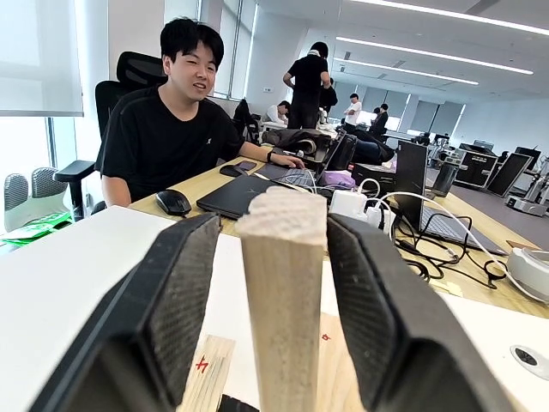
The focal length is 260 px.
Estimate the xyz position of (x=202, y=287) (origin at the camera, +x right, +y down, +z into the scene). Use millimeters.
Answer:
(-23, 24, 84)

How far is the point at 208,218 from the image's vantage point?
92mm

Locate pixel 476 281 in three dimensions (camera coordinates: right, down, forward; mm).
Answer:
(437, 146, 559)

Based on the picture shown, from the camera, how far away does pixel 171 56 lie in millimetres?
850

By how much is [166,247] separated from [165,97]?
3.322 ft

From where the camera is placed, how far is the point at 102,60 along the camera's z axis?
1.223m

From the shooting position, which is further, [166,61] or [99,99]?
[99,99]

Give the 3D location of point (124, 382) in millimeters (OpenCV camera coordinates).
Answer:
(-30, 34, 53)

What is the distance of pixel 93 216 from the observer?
1.601 ft

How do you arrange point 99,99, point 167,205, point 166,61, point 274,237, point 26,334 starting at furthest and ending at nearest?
point 99,99 > point 166,61 > point 167,205 > point 26,334 > point 274,237

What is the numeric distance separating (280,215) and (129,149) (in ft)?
3.129

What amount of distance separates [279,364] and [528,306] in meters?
0.651

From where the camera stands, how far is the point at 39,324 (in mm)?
268

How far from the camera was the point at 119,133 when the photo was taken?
865 millimetres

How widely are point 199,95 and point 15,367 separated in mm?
873

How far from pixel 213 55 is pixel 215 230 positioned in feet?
3.172

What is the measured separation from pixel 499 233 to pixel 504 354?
0.768 metres

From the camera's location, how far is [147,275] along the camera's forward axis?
0.203 feet

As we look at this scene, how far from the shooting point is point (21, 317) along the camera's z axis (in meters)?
0.270

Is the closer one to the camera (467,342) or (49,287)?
(467,342)

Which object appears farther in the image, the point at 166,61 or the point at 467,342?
the point at 166,61

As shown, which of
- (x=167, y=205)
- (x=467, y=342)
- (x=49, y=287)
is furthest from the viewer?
(x=167, y=205)

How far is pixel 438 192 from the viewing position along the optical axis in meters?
1.353
